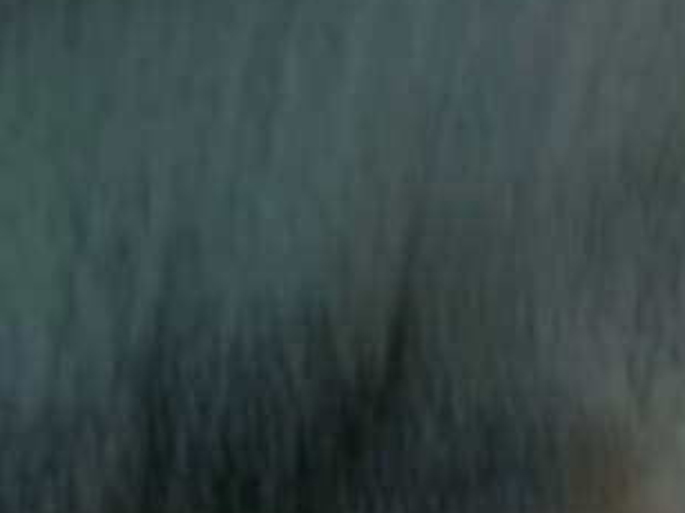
Input: What distance separates the spot at [1, 371] from the camera?
Output: 10.0 cm
Input: Estimate the distance from the camera to the spot at [322, 268].
Output: 10.9 cm
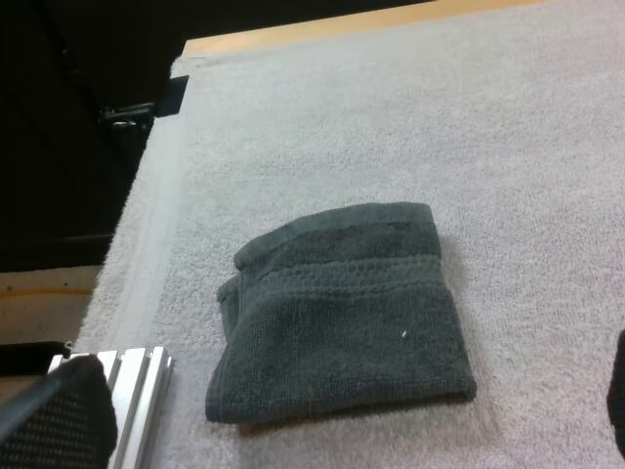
Input: What distance separates the spot at [558, 220] from the camera?
Output: 38.8 cm
Input: Estimate the distance from the camera to the spot at [175, 395].
Output: 34.6 cm
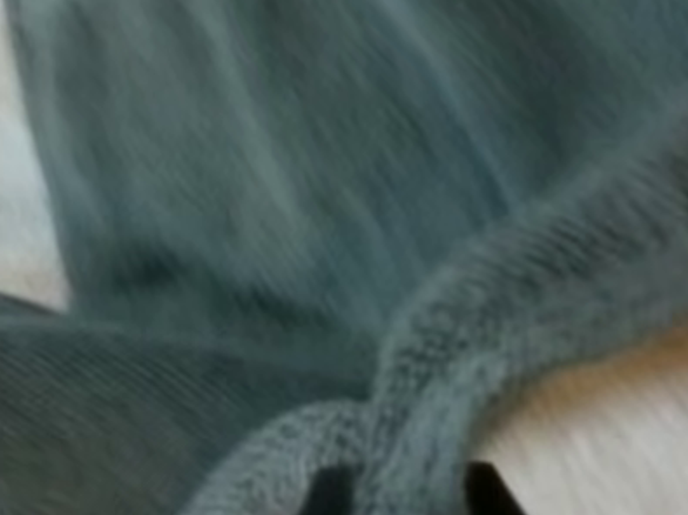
Input: What distance separates the spot at [54, 13] from the camera?
Output: 32.9 cm
Input: Estimate the distance from the camera to the spot at [194, 249].
Output: 30.4 cm
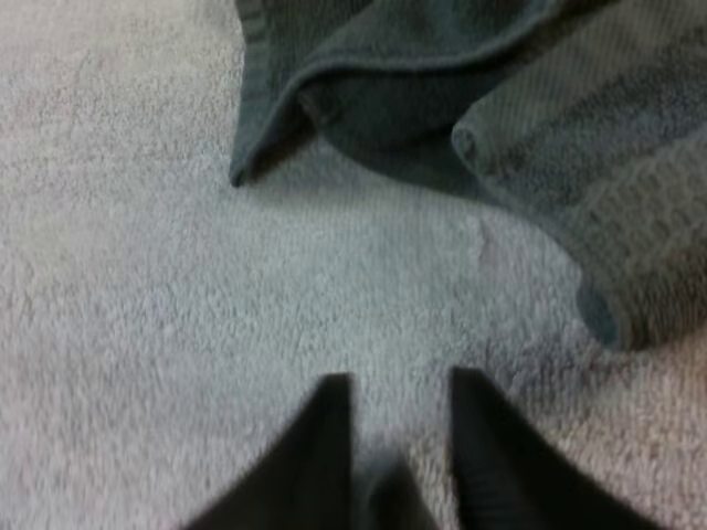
Input: What distance separates the spot at [423, 155] from the camera?
Output: 21.3 cm
Input: Estimate the distance from the camera to the spot at [658, 42].
Output: 18.3 cm
